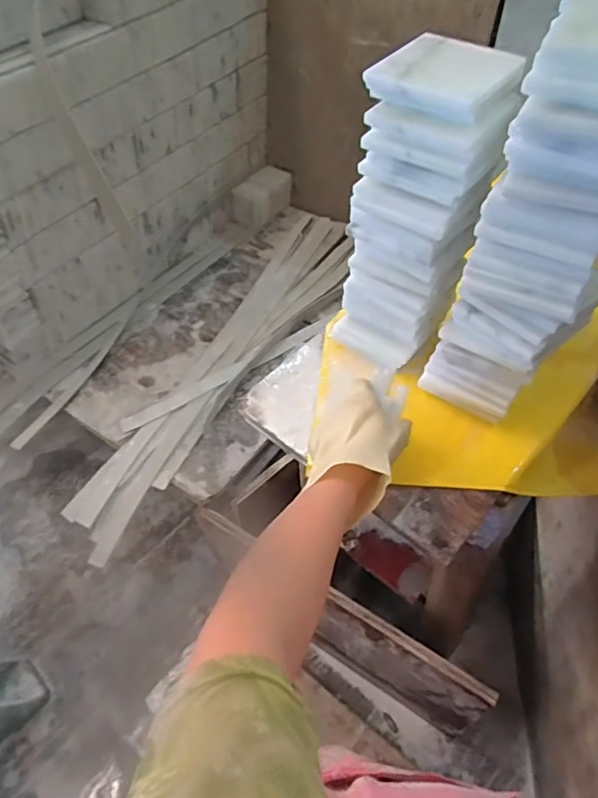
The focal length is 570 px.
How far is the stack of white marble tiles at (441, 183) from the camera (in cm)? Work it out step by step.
Endpoints: (456, 39), (369, 360)
True size ≈ 34.7 cm
Apparent size = √((456 − 369)² + (360 − 39)²) = 333 px
Distance from the camera = focal length × true size / apparent size = 570 × 34.7 / 333 = 59.4 cm
